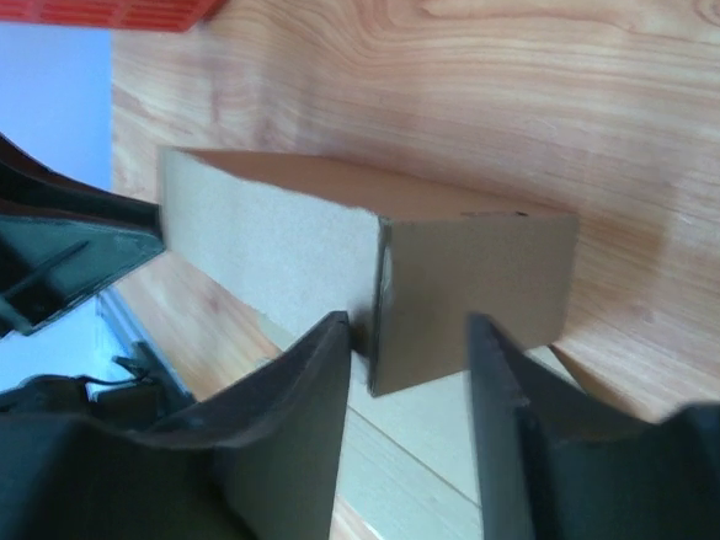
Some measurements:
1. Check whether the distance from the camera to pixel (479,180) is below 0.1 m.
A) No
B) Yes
A) No
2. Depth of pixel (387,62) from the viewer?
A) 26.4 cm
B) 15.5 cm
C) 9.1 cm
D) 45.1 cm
A) 26.4 cm
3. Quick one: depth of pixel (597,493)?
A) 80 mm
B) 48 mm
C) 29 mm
B) 48 mm
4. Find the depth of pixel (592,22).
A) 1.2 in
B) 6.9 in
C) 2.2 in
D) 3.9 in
B) 6.9 in
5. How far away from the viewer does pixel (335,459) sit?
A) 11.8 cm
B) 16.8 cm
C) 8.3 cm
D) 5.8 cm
A) 11.8 cm
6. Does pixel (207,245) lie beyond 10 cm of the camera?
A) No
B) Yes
B) Yes
